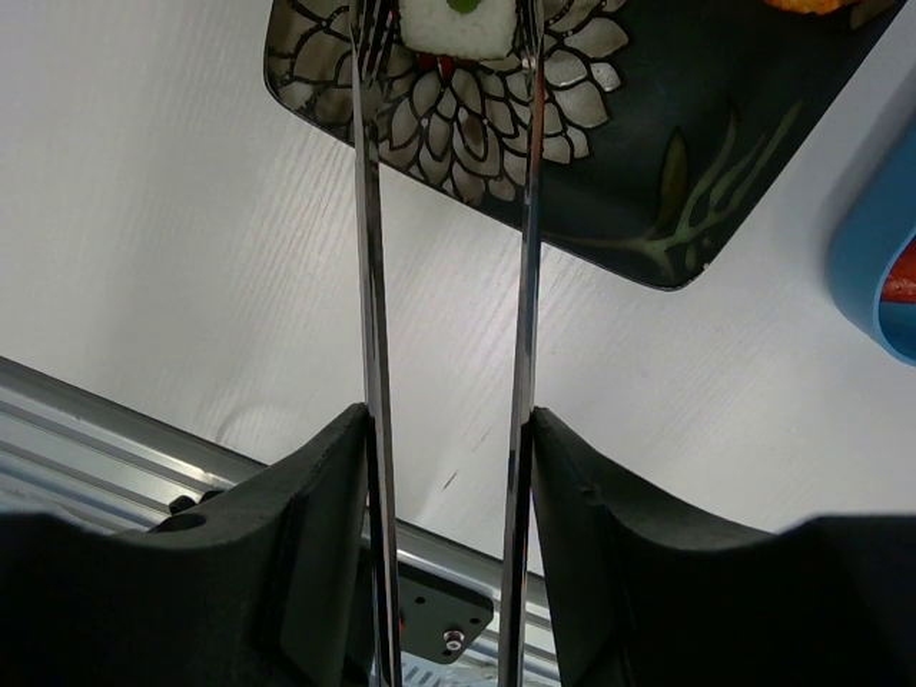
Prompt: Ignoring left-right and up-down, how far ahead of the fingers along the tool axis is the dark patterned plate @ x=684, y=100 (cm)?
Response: 13.0 centimetres

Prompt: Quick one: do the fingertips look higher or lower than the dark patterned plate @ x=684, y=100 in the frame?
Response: lower

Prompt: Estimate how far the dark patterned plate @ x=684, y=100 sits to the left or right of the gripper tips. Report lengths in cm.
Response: 8.8 centimetres right

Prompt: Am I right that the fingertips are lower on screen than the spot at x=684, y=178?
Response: yes

